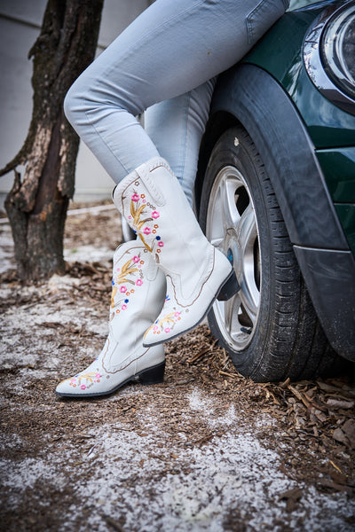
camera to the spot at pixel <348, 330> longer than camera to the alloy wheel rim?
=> Nope.
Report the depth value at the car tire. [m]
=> 1.3
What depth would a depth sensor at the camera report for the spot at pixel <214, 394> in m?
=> 1.3
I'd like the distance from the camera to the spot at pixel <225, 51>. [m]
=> 1.2
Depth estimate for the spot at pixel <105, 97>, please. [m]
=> 1.2
